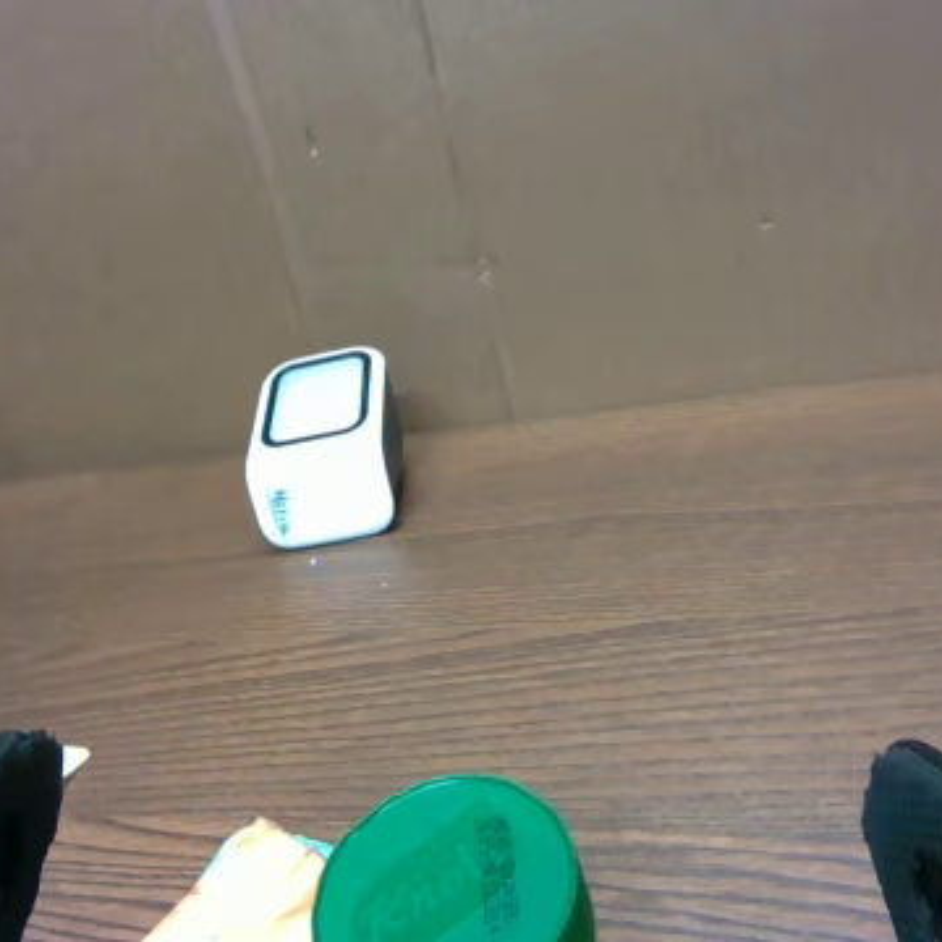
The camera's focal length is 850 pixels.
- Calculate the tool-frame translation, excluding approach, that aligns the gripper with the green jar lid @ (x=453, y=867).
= Left: 0.3 cm and down: 10.1 cm
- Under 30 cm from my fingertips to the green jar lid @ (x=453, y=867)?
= Yep
